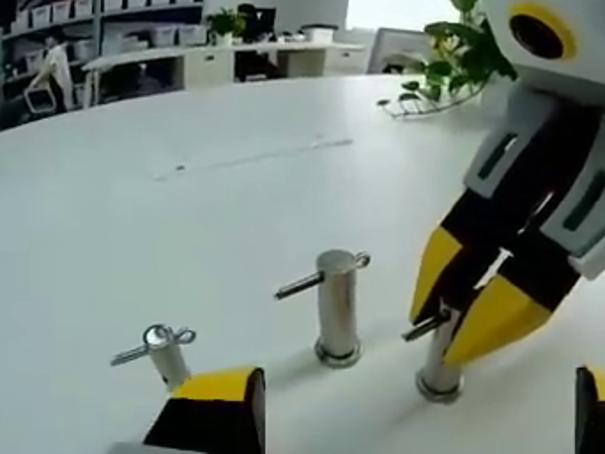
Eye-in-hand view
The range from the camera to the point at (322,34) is 345.3 centimeters.
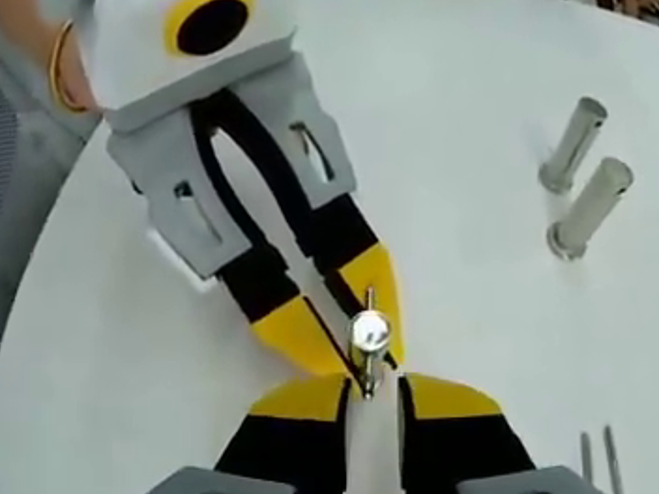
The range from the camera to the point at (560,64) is 31.3 centimeters.
